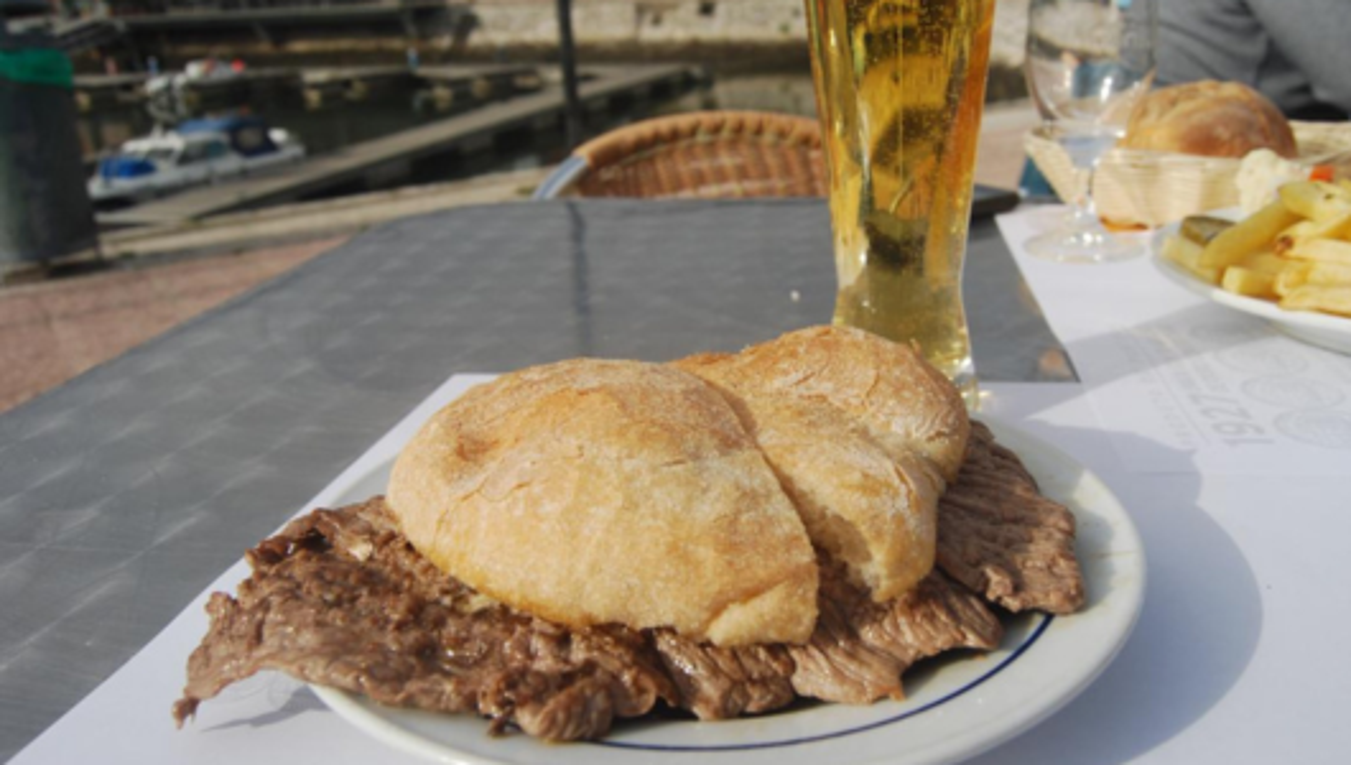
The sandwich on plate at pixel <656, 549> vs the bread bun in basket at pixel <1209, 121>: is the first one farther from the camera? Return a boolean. False
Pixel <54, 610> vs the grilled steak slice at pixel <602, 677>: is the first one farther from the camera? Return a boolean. True
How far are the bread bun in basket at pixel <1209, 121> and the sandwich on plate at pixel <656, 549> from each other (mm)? 624
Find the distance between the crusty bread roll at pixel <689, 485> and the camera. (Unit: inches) 16
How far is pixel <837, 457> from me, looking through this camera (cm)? 43
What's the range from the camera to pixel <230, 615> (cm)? 42
